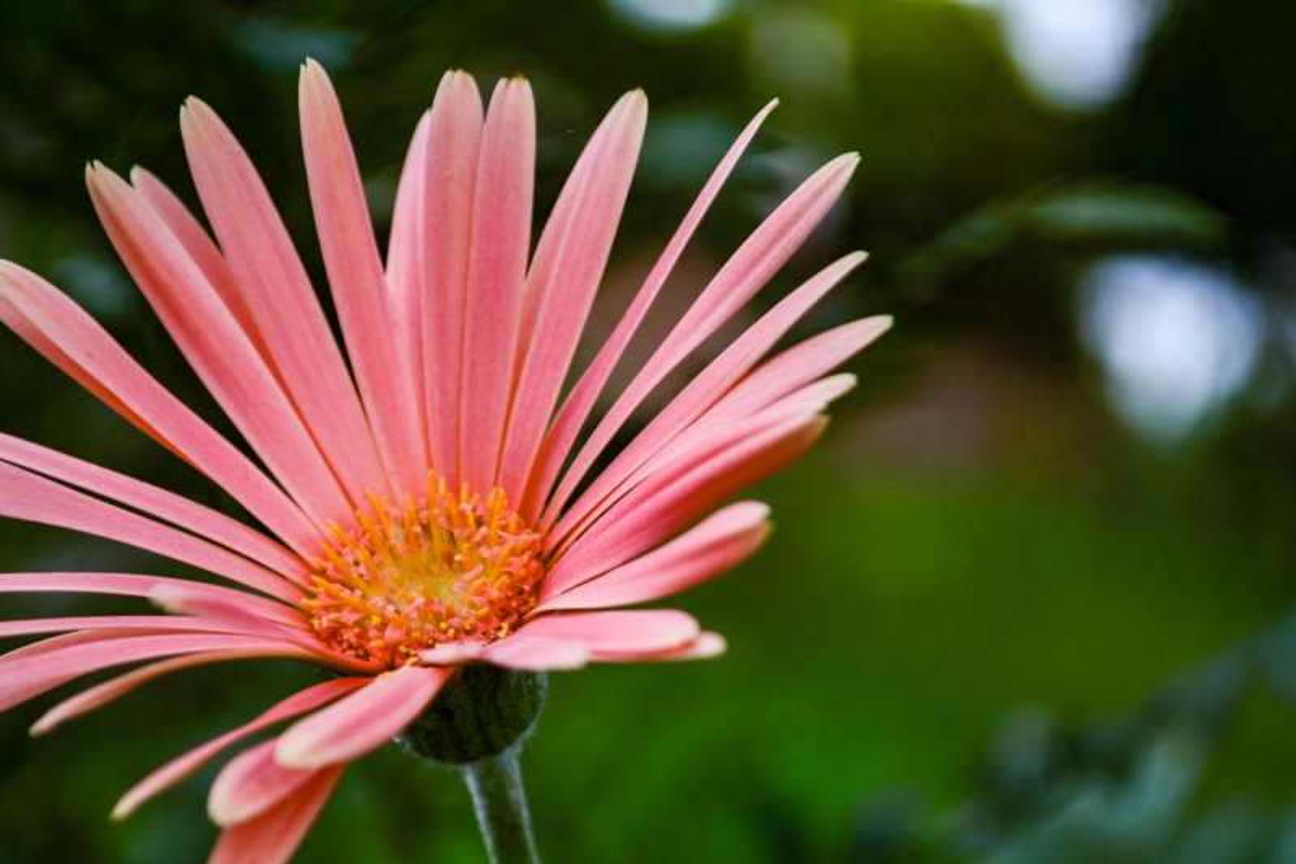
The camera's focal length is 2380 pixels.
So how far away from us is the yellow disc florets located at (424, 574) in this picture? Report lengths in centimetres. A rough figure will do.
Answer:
That's 23 cm.
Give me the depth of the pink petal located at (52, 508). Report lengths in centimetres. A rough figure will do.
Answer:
I'd say 20 cm.
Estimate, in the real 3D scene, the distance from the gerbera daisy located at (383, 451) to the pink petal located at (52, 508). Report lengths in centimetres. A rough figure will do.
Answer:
~3 cm
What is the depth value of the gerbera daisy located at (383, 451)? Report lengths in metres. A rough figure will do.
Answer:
I'd estimate 0.22 m.
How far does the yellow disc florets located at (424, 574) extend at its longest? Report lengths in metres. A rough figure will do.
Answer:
Around 0.02 m long.
